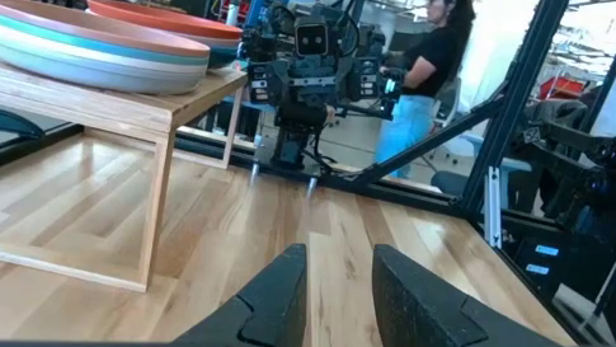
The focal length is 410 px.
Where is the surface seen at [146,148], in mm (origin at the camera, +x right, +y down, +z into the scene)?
(-286, -44, 730)

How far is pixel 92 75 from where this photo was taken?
310 mm

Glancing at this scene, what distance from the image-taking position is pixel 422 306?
0.072 metres

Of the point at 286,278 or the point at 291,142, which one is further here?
the point at 291,142

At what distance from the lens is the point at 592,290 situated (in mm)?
2543

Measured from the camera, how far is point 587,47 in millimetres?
3748

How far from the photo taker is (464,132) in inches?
29.92

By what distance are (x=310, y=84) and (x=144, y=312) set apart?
0.371 meters

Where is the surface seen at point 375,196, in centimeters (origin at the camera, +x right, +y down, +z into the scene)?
(12.9, 4.5, 78.9)

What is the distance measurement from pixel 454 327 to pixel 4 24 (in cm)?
36.1

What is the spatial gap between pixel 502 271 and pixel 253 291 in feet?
2.039

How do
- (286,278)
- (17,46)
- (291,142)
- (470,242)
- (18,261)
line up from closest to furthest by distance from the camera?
(286,278) → (17,46) → (18,261) → (470,242) → (291,142)

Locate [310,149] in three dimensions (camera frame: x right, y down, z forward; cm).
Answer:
(0.5, -4.5, 78.8)

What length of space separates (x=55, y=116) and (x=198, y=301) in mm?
196

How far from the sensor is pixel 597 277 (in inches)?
99.12

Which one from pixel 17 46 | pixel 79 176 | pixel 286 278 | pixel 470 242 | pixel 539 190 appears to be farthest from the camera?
pixel 539 190

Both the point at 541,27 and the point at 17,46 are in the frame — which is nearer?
the point at 17,46

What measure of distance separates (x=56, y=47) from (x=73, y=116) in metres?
0.050

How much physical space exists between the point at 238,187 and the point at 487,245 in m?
0.430

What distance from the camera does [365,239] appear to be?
593 mm

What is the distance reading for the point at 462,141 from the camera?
2.832 feet

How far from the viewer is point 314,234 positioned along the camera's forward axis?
0.571 meters

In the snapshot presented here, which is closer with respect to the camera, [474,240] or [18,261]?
[18,261]
